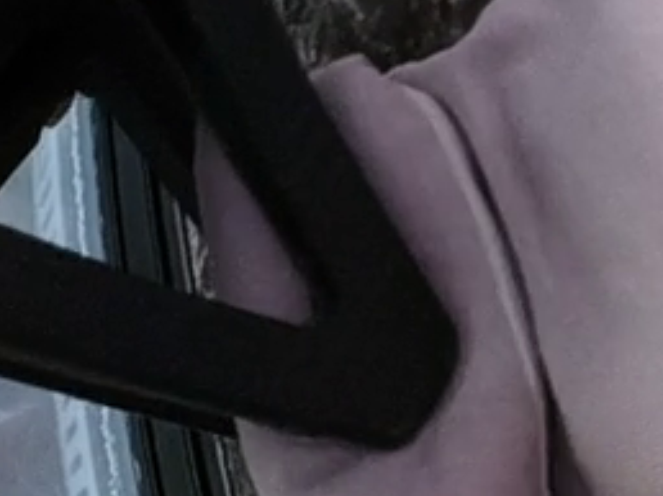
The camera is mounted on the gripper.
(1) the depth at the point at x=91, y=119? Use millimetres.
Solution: The depth is 274 mm.
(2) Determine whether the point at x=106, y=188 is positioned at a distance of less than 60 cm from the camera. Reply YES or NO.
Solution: YES
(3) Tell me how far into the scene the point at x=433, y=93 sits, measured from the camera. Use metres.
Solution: Approximately 0.10 m.
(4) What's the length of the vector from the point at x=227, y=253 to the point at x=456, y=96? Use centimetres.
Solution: That's roughly 3 cm.
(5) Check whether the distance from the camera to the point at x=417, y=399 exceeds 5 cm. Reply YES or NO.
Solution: YES
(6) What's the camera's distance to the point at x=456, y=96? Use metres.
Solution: Its depth is about 0.10 m.
